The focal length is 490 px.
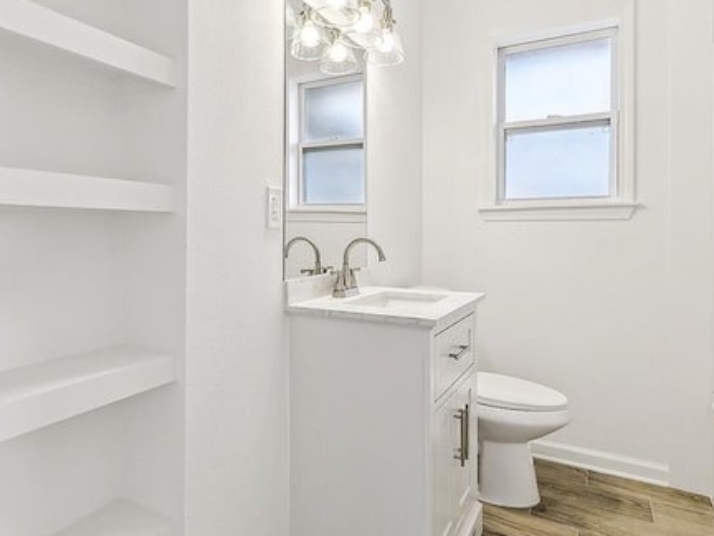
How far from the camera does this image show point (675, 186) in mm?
2344

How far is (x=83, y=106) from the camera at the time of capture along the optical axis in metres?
1.08

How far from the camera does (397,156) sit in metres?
2.48

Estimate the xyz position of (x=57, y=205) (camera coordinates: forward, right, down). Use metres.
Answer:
(0.87, -0.57, -0.12)

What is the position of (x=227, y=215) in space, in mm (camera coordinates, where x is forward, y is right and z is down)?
(1294, -357, -143)

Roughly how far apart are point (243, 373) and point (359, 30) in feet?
4.25

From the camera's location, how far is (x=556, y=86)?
263 centimetres

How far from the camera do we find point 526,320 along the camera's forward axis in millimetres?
2667

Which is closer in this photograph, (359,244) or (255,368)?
(255,368)

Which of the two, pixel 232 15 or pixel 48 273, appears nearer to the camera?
pixel 48 273

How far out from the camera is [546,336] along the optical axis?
2628mm

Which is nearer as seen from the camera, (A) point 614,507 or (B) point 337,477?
(B) point 337,477

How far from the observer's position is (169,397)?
117 cm

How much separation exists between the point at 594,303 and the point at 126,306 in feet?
7.22

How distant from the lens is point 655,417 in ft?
8.02

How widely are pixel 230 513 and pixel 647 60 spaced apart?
259 cm

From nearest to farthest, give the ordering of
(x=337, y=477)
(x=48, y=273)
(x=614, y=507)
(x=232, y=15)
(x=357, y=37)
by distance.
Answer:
1. (x=48, y=273)
2. (x=232, y=15)
3. (x=337, y=477)
4. (x=357, y=37)
5. (x=614, y=507)

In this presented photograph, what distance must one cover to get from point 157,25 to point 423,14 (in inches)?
81.6

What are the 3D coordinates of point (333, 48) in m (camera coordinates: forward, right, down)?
(1.77, -0.09, -0.82)

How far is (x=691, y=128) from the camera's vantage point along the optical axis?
230cm

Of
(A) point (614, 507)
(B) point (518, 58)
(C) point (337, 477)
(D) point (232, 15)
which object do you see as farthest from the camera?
(B) point (518, 58)

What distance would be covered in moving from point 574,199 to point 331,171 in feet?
4.63

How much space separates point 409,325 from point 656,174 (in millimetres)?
1685
